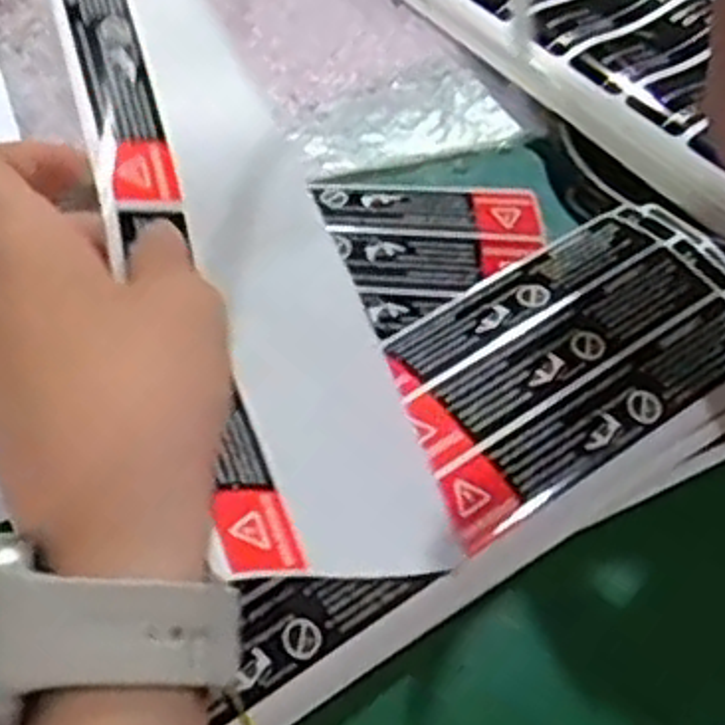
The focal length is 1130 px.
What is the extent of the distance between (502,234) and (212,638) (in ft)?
0.685

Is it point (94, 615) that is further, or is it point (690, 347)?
point (690, 347)

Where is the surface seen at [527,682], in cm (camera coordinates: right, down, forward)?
(4.1, 8.1, 31.1)

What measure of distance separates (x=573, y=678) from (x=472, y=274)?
0.138m

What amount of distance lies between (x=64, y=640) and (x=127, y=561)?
0.077 ft

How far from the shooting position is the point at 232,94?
383 mm

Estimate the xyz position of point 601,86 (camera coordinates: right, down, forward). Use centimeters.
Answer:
(8.7, -10.2, 42.1)

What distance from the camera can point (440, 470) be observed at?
0.331 metres

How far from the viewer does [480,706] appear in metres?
0.308

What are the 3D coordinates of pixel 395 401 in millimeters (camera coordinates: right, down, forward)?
(9, 11, 341)

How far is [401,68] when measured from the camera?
0.449m

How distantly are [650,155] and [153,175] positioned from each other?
0.181 metres

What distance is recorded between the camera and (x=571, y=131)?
0.427 m

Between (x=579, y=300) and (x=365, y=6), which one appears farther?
(x=365, y=6)

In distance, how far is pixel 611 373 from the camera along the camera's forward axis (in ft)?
1.147

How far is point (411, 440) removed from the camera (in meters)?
0.335

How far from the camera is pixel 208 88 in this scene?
0.377 metres

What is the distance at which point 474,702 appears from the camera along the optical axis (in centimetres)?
30.9

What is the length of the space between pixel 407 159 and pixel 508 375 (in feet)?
0.387

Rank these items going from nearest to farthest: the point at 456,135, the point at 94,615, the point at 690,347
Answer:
the point at 94,615 < the point at 690,347 < the point at 456,135

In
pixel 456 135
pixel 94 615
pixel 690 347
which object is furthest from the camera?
pixel 456 135

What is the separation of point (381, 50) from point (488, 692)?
10.16 inches

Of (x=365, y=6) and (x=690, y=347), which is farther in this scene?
(x=365, y=6)
